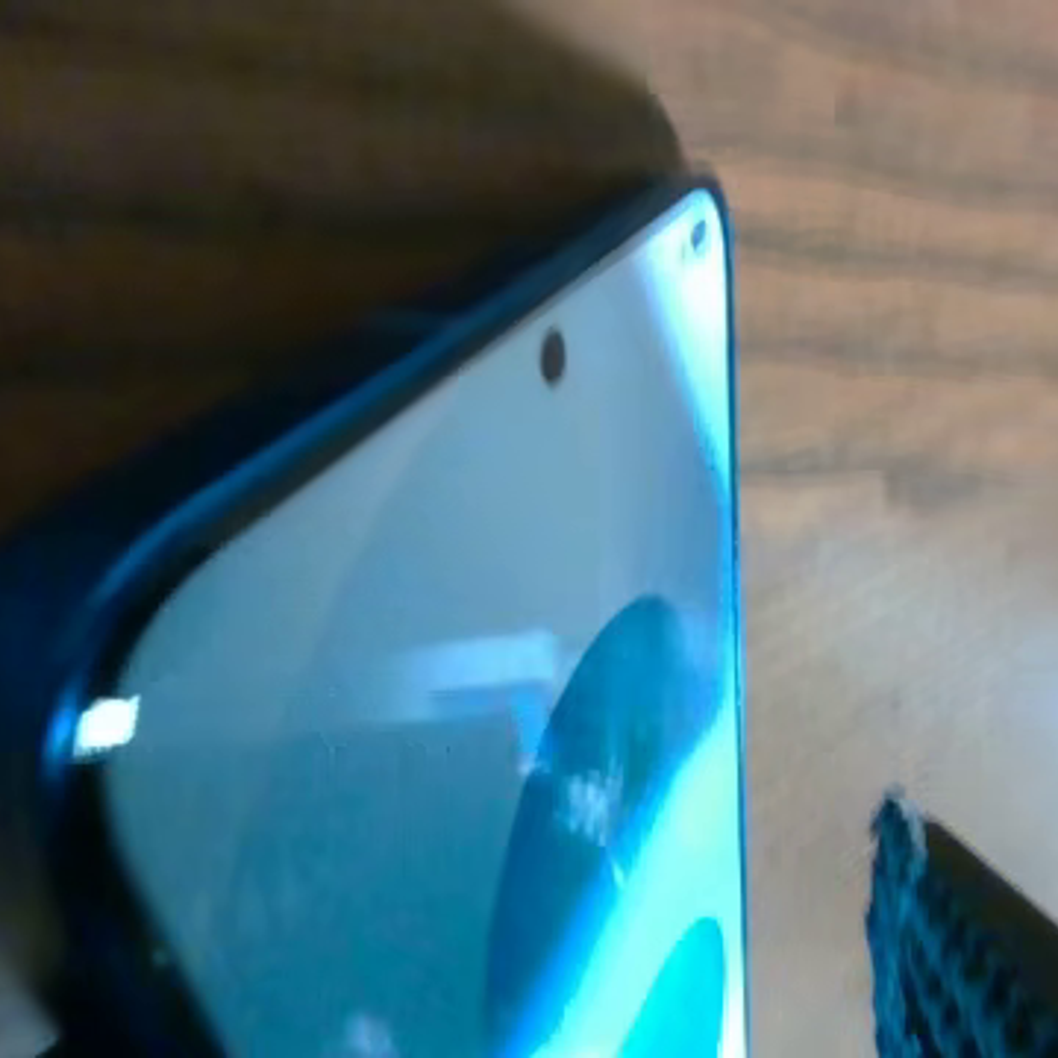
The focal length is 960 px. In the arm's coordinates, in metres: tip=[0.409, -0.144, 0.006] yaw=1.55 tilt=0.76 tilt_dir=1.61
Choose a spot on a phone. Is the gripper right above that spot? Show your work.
Phone: at (330, 689)
Going straight down, the gripper lands at: (631, 857)
Gap right in the image: about -0.030 m
Gap up in the image: about 0.034 m
Image right, in the arm's axes = (cos(yaw), sin(yaw)) = (cos(1.55), sin(1.55)) = (0.021, 1.000)
Image up, in the arm's axes = (-sin(yaw), cos(yaw)) = (-1.000, 0.021)
Move = gap right * image right + gap up * image up = -0.030 * (0.021, 1.000) + 0.034 * (-1.000, 0.021) = (-0.035, -0.029) m
Target = tip + move = (0.409, -0.144) + (-0.035, -0.029) = (0.374, -0.173) m
Length of the move = sqrt((-0.035)^2 + (-0.029)^2) = 0.045 m
Lined up (within 0.02 m)? 0.045 >= 0.02, so no
